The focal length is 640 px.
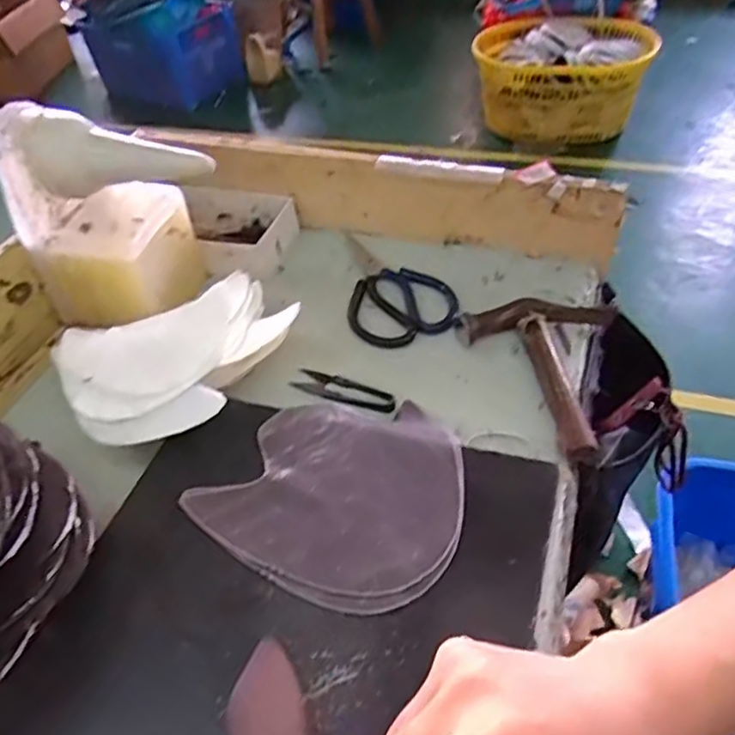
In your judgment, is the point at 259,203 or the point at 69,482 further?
the point at 259,203

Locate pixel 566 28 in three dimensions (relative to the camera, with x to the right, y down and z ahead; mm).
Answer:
(715, -1218, 2299)

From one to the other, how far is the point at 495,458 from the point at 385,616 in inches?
5.45

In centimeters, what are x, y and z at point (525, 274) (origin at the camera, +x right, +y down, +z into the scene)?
(16.3, -9.6, 66.0)

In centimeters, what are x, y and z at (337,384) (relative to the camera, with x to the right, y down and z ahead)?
(-2.7, 1.5, 56.8)

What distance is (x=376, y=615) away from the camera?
39.5cm

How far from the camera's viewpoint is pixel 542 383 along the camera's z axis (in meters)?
0.539

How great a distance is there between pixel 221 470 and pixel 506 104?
7.273 feet

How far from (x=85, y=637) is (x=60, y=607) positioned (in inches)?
1.08

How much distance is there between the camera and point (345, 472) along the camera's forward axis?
1.537 feet

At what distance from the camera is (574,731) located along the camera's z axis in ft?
0.676

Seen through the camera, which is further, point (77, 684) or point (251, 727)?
point (77, 684)

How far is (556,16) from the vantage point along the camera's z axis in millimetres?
2332

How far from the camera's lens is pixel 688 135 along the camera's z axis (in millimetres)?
2421

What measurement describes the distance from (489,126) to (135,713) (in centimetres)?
255.2

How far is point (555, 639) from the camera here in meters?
0.418

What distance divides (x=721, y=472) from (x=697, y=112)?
217.4 cm

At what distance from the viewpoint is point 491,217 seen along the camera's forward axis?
66.2 centimetres

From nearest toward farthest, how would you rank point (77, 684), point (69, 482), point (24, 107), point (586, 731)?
point (586, 731), point (77, 684), point (69, 482), point (24, 107)

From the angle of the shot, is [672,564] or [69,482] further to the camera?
[672,564]

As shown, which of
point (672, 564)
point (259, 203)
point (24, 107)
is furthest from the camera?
point (672, 564)

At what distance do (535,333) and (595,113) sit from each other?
208.6cm

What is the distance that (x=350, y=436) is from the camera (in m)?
0.492
